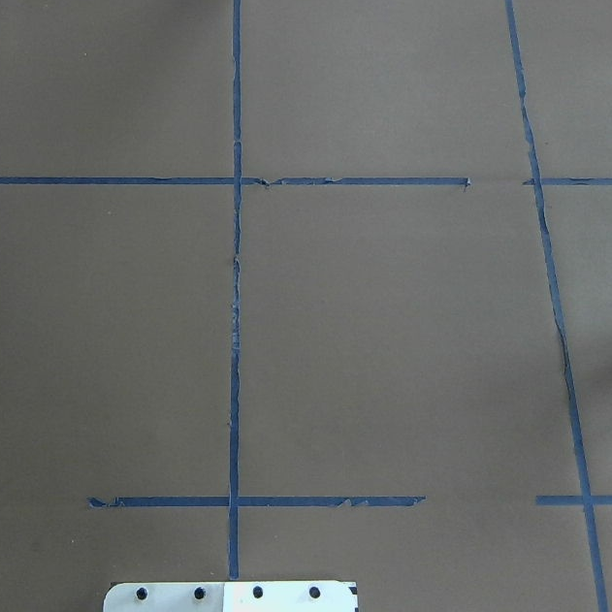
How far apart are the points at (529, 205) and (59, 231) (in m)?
0.62
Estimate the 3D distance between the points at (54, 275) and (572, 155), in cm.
70.6
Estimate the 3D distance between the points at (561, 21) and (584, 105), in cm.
14.5
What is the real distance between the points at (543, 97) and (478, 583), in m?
0.64
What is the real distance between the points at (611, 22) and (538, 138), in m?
0.23
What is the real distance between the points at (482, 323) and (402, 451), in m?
0.19
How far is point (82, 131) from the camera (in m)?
0.92
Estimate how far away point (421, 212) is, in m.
0.88
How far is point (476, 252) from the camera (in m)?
0.86
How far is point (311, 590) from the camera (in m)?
0.71
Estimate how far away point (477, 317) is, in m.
0.83
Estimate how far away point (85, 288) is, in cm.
84.4
